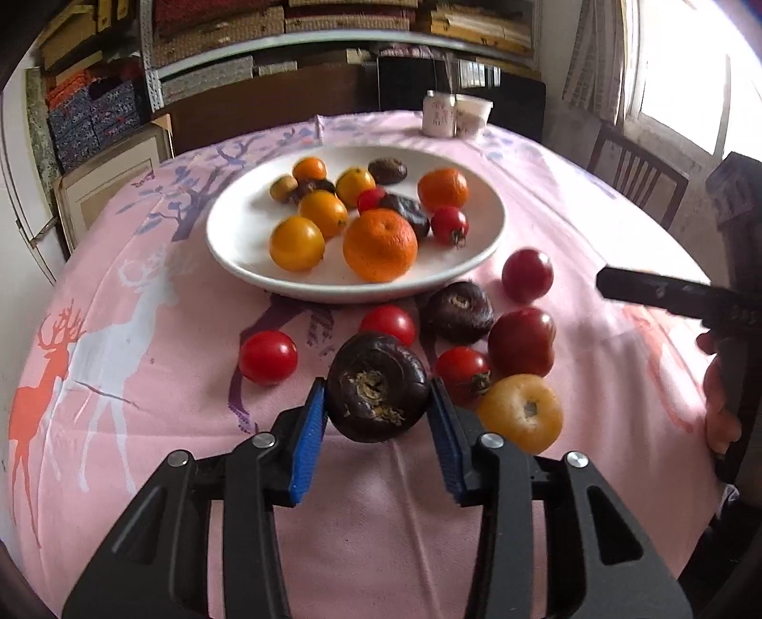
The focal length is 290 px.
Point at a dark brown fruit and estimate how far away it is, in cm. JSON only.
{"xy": [376, 385], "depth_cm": 11.1}
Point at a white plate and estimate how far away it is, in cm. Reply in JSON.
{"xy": [244, 215], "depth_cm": 24.2}
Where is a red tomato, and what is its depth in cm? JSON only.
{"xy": [268, 357], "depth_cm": 13.9}
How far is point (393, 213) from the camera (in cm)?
17.7
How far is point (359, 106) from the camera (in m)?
1.01
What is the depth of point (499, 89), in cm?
102.1
